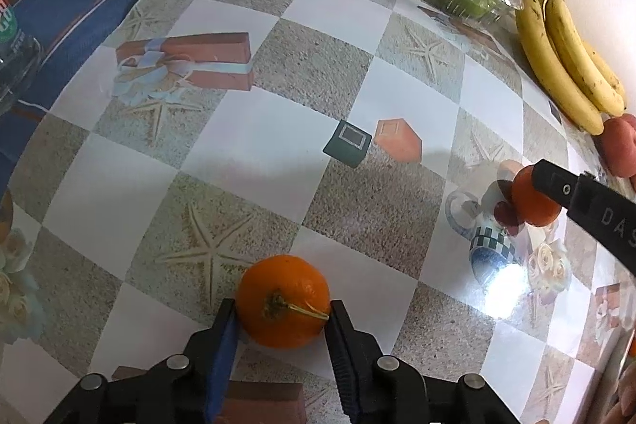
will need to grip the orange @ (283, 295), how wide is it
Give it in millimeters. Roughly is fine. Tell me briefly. Probably around 34mm.
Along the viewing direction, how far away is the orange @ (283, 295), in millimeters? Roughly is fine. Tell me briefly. Close to 96mm.
